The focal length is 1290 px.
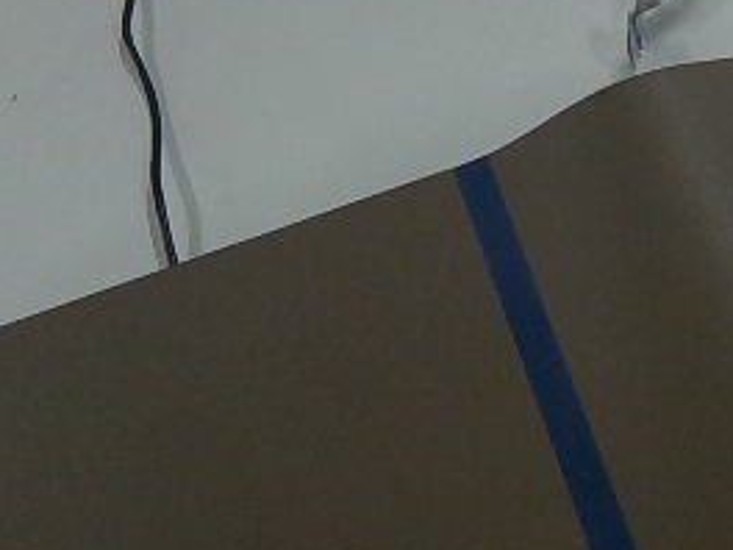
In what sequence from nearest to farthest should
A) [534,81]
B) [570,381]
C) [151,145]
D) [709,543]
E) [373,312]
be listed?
[709,543]
[570,381]
[373,312]
[534,81]
[151,145]

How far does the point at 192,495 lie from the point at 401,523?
5.5 cm

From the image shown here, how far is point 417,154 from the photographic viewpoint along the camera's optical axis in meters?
0.498

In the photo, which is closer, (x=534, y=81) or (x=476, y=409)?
(x=476, y=409)

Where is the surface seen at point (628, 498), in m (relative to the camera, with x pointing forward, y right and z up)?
(0.303, 0.062, -0.053)

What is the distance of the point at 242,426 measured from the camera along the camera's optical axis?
13.36 inches

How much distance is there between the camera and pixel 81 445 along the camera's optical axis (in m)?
0.348

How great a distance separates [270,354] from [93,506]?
0.190ft

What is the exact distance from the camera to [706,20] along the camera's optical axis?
495mm

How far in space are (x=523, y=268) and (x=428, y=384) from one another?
4.0 centimetres

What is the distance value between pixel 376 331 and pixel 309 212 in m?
0.163

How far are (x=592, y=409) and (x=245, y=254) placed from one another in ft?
0.355

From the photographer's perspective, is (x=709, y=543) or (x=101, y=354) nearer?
(x=709, y=543)

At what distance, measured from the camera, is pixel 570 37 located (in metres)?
0.505

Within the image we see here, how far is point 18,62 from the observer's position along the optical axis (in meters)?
0.571

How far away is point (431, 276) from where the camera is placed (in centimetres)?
34.6

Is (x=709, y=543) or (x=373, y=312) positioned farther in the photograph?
(x=373, y=312)

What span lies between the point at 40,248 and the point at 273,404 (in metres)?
0.212

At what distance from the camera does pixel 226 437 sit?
1.112ft

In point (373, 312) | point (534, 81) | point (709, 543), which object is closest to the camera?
point (709, 543)

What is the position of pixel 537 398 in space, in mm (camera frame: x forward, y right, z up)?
(321, 43, -31)

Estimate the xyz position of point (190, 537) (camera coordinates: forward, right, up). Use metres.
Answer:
(0.329, -0.043, -0.065)

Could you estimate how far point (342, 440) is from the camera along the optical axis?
12.99 inches
